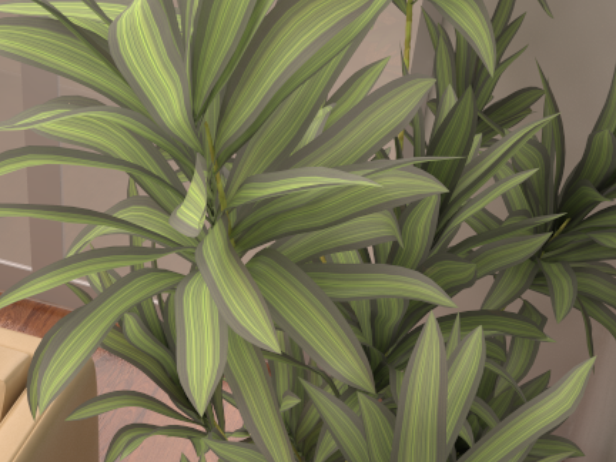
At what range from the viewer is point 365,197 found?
1.60 meters

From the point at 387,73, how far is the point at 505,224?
1028 mm

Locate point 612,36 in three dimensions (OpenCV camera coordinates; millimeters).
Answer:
(711, -449, 2989)

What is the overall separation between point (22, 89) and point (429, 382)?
233 centimetres

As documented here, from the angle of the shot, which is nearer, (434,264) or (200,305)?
(200,305)

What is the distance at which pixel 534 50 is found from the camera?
3063 mm

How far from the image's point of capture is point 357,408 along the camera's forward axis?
2039mm

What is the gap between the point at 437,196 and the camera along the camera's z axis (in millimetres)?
1904

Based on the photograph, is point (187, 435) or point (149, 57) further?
point (187, 435)

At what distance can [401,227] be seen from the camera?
199 centimetres

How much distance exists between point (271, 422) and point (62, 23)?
1.74 feet

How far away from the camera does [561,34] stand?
3023mm

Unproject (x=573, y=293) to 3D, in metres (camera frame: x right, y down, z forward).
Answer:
(0.48, 0.11, 2.28)

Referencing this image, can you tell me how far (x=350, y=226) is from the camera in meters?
1.75

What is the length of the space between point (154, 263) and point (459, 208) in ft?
1.71

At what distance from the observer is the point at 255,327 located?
1.36 meters

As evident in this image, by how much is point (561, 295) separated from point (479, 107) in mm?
578

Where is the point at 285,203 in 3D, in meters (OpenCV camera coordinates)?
(-0.03, -0.03, 1.56)

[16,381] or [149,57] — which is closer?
[149,57]

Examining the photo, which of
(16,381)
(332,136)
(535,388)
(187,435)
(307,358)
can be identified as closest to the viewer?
(332,136)

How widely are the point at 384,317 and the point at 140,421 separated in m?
1.65

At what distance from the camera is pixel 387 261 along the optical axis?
6.80 ft

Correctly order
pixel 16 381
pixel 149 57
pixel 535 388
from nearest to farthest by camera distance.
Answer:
1. pixel 149 57
2. pixel 16 381
3. pixel 535 388
